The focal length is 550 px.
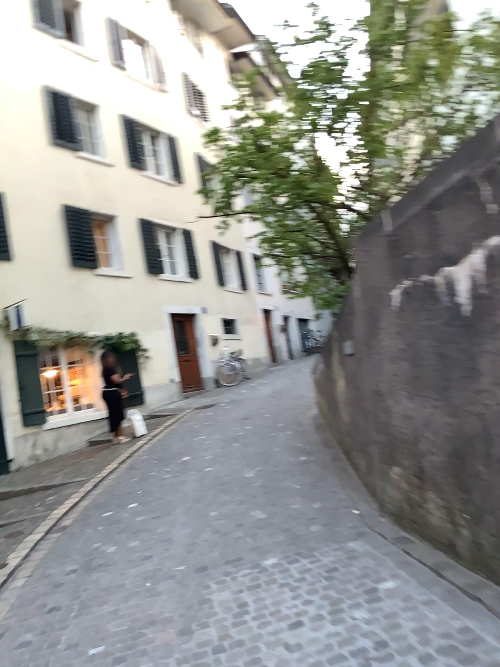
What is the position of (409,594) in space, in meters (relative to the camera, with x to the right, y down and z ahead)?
(0.85, 1.41, 2.93)

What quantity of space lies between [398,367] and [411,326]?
0.36 meters

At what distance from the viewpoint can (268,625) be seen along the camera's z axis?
289 cm

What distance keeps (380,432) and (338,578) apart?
125 centimetres

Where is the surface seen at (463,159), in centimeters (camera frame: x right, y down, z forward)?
(114, -88, 293)

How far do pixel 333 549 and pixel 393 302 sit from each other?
173 cm

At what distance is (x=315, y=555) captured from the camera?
3691 millimetres

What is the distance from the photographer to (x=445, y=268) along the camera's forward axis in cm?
315

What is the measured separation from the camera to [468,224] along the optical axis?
2.89 meters

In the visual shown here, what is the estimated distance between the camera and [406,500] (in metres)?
3.73

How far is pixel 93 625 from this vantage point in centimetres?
328

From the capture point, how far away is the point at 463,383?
302 centimetres

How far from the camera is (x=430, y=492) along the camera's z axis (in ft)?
11.2

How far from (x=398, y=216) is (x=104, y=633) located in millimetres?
3149

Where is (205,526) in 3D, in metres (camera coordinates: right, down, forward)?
(-0.37, 1.71, 4.75)

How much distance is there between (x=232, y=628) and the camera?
2943 mm
